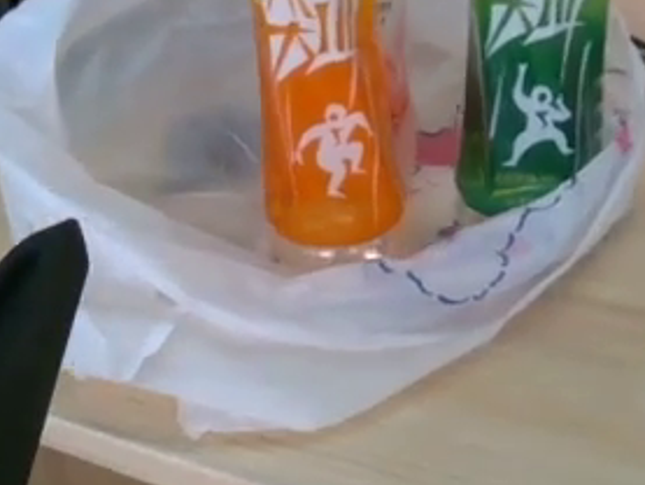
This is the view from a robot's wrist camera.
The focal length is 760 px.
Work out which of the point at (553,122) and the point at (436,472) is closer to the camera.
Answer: The nearer one is the point at (436,472).
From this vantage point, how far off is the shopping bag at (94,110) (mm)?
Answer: Roughly 382 mm from the viewpoint.
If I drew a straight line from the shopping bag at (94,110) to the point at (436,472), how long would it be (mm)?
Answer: Approximately 242 mm.
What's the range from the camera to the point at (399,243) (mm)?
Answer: 387 mm, roughly.
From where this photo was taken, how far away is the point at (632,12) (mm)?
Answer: Somewhere near 601 mm.
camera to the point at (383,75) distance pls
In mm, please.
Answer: 340 mm, roughly.
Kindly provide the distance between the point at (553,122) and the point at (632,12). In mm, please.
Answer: Just about 328 mm.
